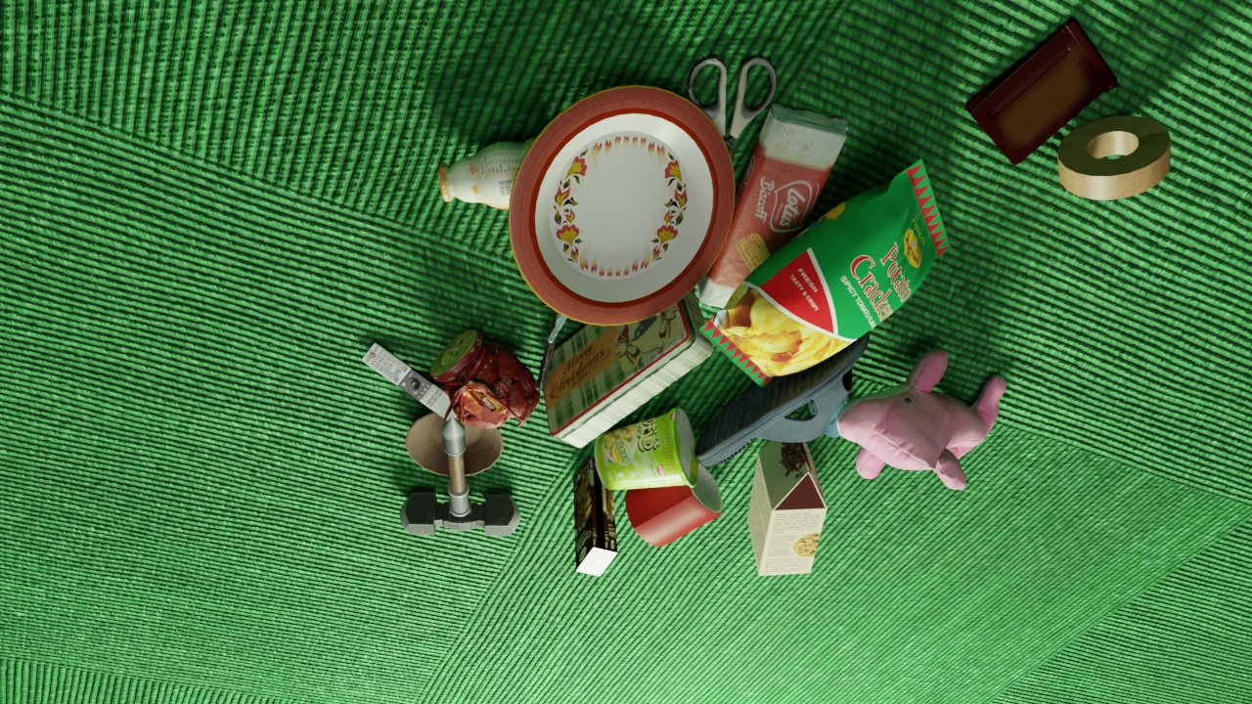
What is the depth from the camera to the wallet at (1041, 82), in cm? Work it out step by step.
Edge pixels: (987, 135), (1096, 48)
Real span parallel to the image plane ≈ 13.2 cm
Span in pixels = √((1096 − 987)² + (135 − 48)²) = 139 px
Focal length ≈ 900 px
Distance = focal length × real span ÷ span in pixels = 900 × 13.2 ÷ 139 = 85.5 cm
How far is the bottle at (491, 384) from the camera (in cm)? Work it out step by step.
Edge pixels: (447, 344), (522, 424)
Real span parallel to the image plane ≈ 12.1 cm
Span in pixels = √((522 − 447)² + (424 − 344)²) = 110 px
Distance = focal length × real span ÷ span in pixels = 900 × 12.1 ÷ 110 = 99.0 cm
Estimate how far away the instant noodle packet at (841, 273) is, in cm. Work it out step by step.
Edge pixels: (720, 351), (932, 190)
Real span parallel to the image plane ≈ 26.9 cm
Span in pixels = √((932 − 720)² + (351 − 190)²) = 266 px
Distance = focal length × real span ÷ span in pixels = 900 × 26.9 ÷ 266 = 91.0 cm
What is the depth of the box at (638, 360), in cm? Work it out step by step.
Edge pixels: (546, 416), (699, 308)
Real span parallel to the image plane ≈ 20.2 cm
Span in pixels = √((699 − 546)² + (416 − 308)²) = 187 px
Distance = focal length × real span ÷ span in pixels = 900 × 20.2 ÷ 187 = 97.2 cm
